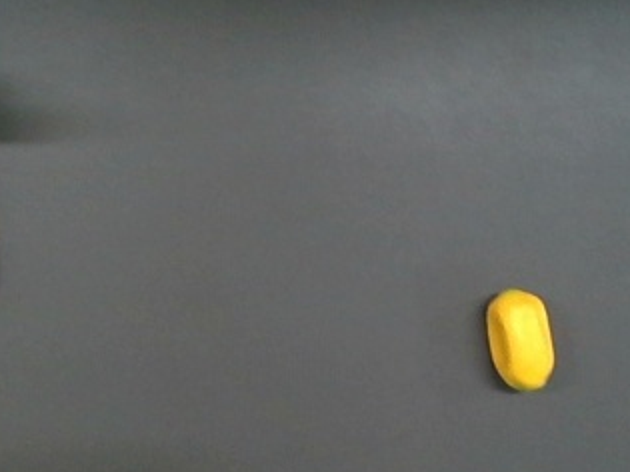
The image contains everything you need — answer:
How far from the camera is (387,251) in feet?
2.075

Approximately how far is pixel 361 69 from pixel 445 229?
0.145 metres

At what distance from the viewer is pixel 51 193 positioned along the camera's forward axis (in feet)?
2.057

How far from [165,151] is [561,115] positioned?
0.320 m

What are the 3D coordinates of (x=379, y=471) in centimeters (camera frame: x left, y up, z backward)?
(-5.4, -19.9, -63.7)

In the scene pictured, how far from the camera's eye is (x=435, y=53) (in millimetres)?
630

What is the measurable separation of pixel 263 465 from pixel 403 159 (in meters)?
0.279

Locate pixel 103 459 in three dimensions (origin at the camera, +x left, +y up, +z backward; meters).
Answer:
(0.179, -0.188, -0.633)

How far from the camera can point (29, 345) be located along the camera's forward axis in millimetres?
630

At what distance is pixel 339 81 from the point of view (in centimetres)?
62.9

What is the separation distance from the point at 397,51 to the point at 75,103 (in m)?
0.260

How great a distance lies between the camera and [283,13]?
0.627 m

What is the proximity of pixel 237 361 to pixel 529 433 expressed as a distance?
0.253 m

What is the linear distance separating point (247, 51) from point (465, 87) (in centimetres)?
17.6

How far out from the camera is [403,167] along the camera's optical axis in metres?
0.631

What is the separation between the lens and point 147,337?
631mm

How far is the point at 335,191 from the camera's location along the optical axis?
63.1cm

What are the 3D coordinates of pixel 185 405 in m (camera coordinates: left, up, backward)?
(0.109, -0.141, -0.633)
